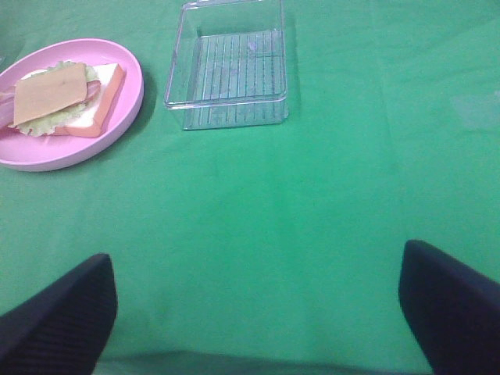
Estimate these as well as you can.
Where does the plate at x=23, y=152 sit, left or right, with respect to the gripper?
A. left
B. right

A.

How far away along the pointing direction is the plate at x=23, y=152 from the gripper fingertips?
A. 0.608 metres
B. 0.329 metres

B.

